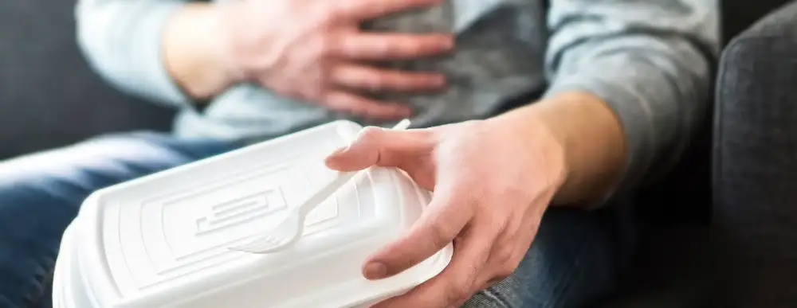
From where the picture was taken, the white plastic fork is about 74 cm away.
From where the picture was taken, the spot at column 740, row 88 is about 86 cm away.
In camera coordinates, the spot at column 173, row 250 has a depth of 74 cm.
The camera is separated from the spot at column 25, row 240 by 93 cm.
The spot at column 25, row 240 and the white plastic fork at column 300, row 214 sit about 30 cm from each other.
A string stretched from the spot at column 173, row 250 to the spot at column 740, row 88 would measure 42 cm.
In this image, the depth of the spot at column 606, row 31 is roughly 104 cm.
